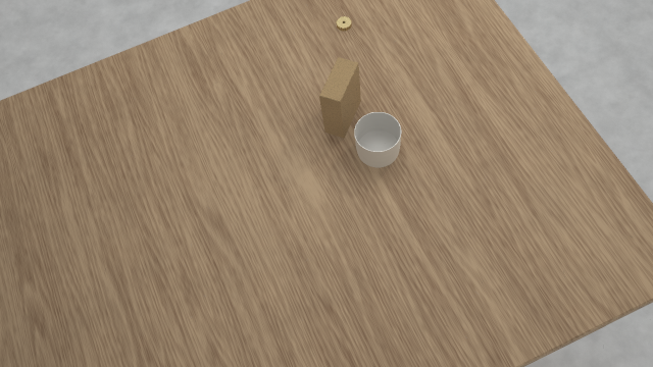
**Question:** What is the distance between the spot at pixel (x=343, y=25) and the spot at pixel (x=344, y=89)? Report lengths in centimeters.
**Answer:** 21.2

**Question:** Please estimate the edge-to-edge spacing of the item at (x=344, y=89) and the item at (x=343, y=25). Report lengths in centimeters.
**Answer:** 12.9

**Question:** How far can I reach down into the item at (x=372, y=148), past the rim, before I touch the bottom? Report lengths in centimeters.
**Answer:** 4.6

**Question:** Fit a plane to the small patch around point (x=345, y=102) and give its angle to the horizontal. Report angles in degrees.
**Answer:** 89

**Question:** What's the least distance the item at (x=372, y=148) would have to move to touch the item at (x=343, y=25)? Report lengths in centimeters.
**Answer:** 20.0

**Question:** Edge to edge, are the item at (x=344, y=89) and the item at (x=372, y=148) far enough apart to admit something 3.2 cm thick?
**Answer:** no

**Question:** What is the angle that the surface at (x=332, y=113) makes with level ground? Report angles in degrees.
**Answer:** 90

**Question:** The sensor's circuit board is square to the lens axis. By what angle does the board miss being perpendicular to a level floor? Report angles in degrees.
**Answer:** 63

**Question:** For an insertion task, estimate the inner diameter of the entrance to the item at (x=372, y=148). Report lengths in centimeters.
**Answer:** 6.5

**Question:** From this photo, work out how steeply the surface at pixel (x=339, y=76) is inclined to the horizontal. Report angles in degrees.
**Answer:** 0

